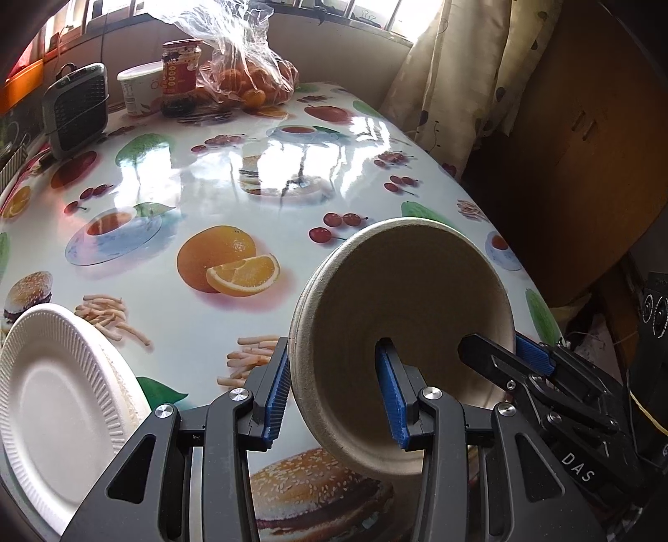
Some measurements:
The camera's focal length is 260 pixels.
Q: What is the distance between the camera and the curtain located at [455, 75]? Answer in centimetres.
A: about 39.4 cm
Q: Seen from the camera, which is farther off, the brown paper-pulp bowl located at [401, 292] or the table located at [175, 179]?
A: the table
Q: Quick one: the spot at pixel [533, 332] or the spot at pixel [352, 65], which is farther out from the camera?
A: the spot at pixel [352, 65]
